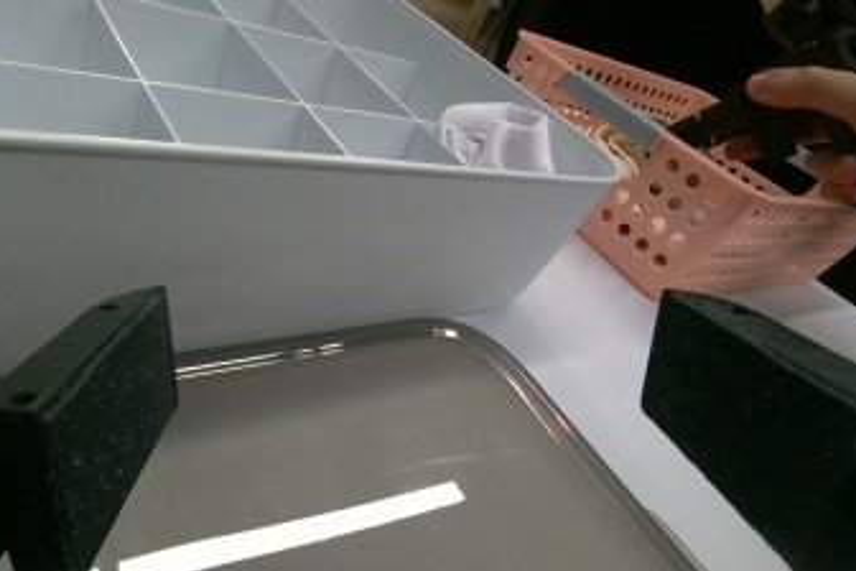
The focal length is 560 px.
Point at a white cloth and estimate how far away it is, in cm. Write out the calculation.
Pixel: (495, 133)
Edges: (444, 137), (549, 137)
Span in pixels = 549 - 444 = 105 px
Real span ≈ 4.9 cm
Depth = focal length * real span / span in pixels = 560 * 4.9 / 105 = 26.1 cm
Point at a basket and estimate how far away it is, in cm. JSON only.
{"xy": [696, 225], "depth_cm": 31.3}
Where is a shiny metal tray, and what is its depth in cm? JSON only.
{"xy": [375, 477], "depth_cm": 16.6}
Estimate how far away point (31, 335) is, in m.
0.13
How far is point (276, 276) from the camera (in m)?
0.16
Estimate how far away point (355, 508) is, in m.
0.15
